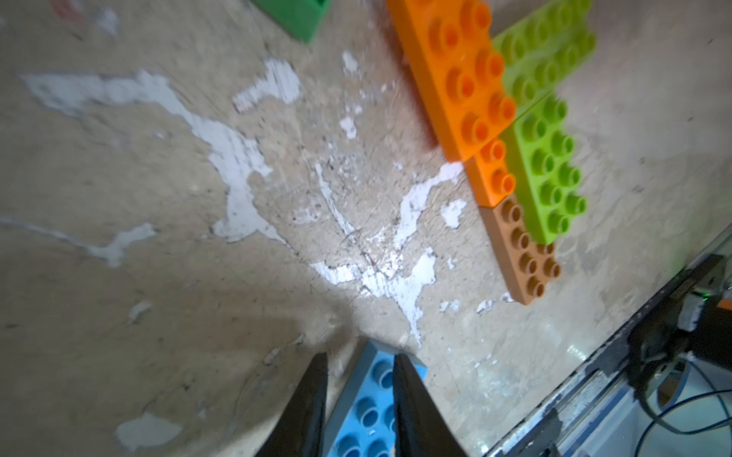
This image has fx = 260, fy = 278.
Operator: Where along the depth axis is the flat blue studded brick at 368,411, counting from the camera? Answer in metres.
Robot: It's roughly 0.106 m from the lens.
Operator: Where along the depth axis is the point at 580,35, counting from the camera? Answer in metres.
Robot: It's roughly 0.119 m from the lens.
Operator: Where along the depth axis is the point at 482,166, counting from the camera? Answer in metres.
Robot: It's roughly 0.119 m from the lens.
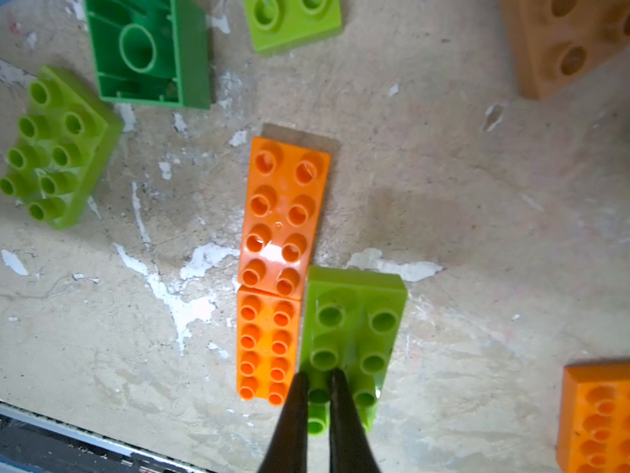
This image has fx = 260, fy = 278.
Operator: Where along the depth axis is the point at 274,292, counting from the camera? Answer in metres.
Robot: It's roughly 0.127 m from the lens.
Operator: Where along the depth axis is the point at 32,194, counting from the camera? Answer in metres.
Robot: It's roughly 0.125 m from the lens.
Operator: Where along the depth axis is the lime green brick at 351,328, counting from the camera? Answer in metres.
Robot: It's roughly 0.086 m from the lens.
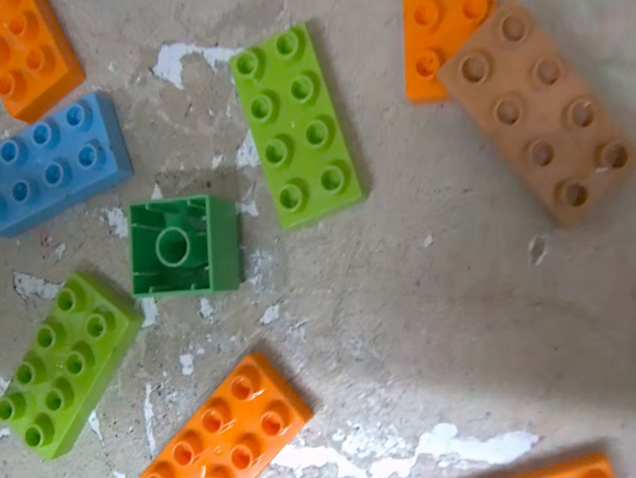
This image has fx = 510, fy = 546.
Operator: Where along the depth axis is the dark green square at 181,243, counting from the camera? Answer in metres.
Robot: It's roughly 0.195 m from the lens.
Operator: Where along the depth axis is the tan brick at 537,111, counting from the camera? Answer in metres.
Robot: It's roughly 0.152 m from the lens.
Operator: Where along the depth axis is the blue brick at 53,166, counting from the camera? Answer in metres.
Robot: It's roughly 0.214 m from the lens.
